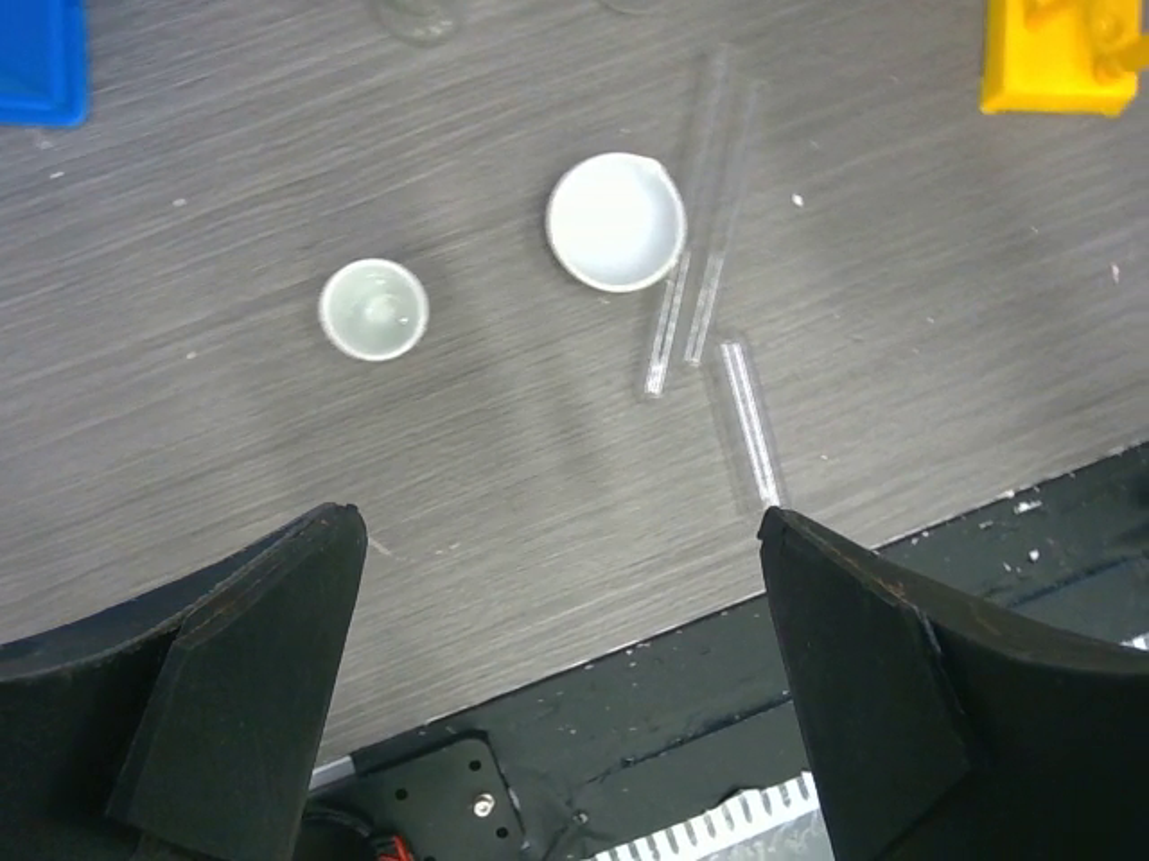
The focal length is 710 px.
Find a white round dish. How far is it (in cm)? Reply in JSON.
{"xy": [616, 214], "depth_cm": 34.4}
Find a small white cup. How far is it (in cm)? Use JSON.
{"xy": [372, 304], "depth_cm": 32.8}
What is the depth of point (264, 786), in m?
0.101
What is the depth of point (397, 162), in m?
0.342
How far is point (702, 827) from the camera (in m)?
0.383
